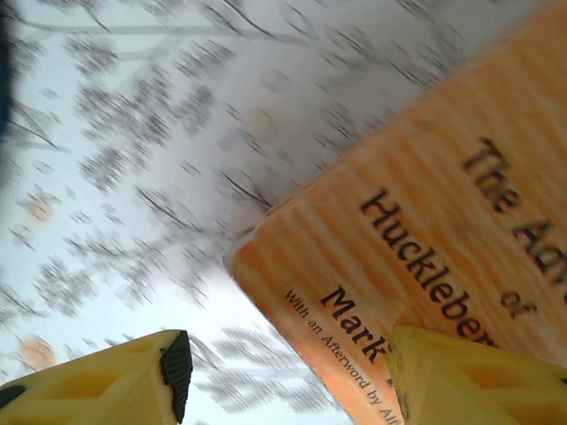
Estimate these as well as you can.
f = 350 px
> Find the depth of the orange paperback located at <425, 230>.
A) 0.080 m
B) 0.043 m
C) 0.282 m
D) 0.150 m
A
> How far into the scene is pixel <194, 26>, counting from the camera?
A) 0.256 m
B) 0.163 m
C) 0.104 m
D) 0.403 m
C
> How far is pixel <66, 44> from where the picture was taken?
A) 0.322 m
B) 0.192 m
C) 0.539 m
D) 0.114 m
D
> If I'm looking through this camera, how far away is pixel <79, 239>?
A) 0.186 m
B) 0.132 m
B
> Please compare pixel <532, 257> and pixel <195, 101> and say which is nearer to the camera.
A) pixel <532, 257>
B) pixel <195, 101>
A
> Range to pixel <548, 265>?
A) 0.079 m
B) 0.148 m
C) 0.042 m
A
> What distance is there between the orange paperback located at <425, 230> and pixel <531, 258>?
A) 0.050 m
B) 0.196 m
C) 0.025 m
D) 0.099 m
C
